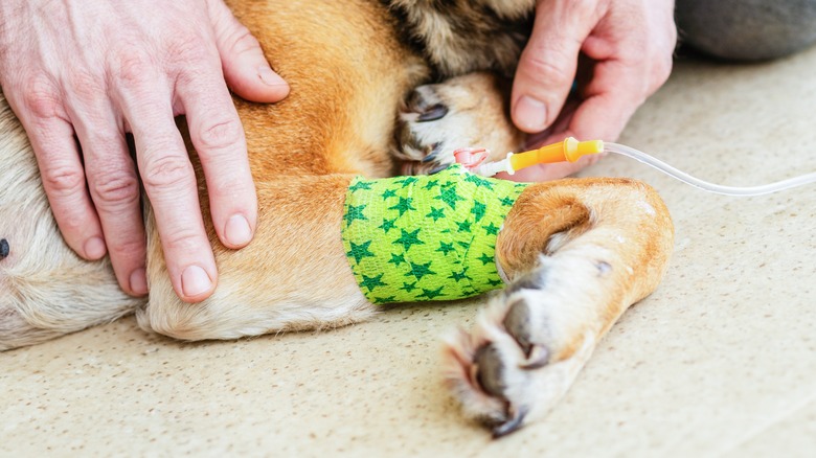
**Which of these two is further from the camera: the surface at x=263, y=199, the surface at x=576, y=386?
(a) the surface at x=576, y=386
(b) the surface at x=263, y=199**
(b)

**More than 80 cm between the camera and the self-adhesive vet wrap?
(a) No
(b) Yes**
(a)

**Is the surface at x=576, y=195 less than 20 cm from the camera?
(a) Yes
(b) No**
(b)

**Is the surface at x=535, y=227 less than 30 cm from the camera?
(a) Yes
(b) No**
(b)

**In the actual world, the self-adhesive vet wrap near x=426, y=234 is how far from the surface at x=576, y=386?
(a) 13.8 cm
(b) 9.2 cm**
(b)

